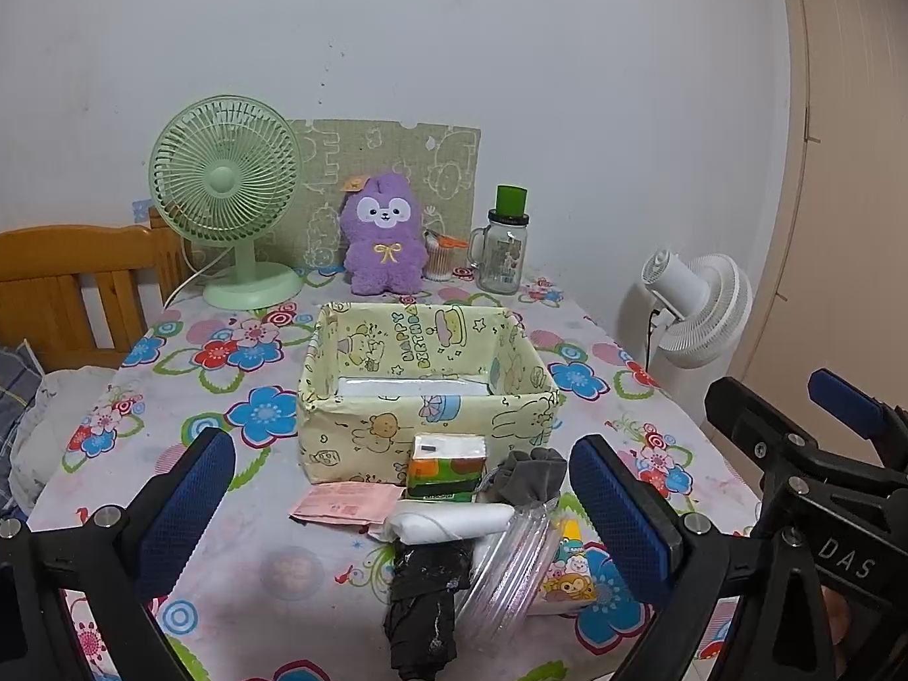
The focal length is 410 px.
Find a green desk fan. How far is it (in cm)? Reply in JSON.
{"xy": [229, 199], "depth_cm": 48.3}
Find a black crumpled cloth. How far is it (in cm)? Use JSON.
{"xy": [426, 606], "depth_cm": 19.4}
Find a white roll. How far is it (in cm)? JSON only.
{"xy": [449, 521], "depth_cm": 21.0}
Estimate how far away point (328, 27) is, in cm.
57.8
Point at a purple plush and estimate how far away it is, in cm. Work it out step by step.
Pixel: (383, 235)
Endpoints: (346, 239), (422, 230)
Size in the image = √((422 - 346)² + (239 - 230)²) = 77 px
Actual size ≈ 12.9 cm
Depth = focal length × actual size / size in the image = 410 × 12.9 / 77 = 68.7 cm
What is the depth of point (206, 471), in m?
0.090
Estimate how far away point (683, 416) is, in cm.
40.0
